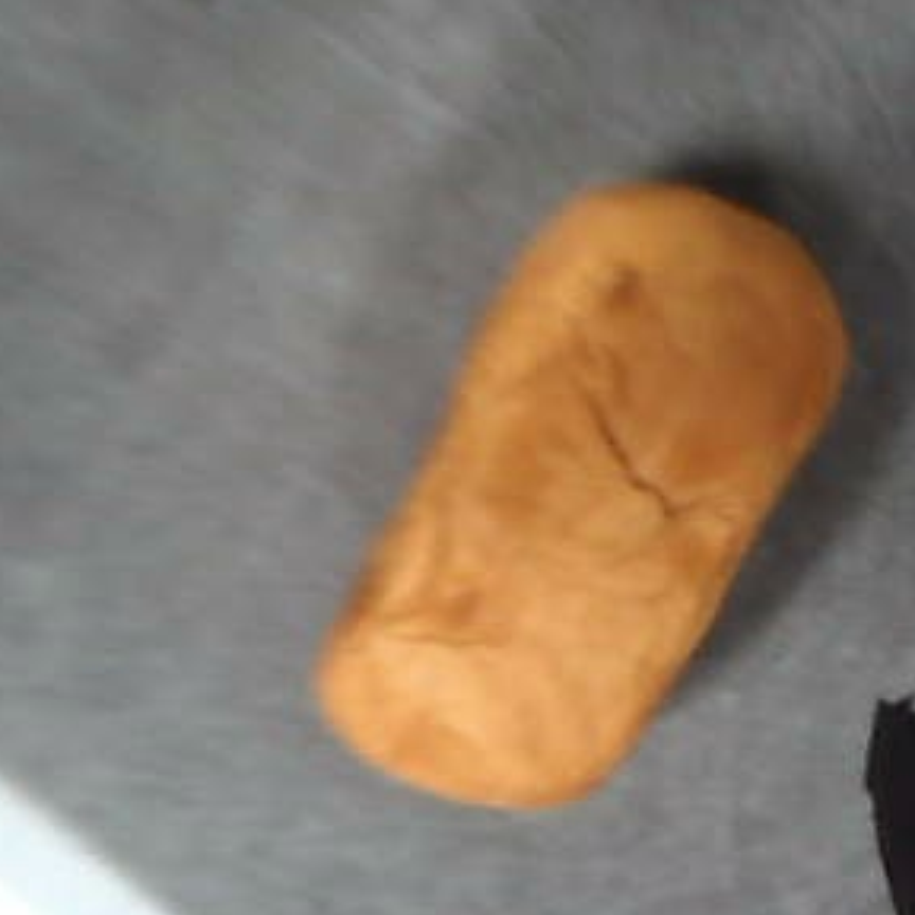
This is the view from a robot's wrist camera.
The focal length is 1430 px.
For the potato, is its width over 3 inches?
Nope
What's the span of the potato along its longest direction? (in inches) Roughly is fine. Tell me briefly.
Maybe 4 inches.
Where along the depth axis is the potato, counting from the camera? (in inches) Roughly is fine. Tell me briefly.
Estimated at 7 inches.
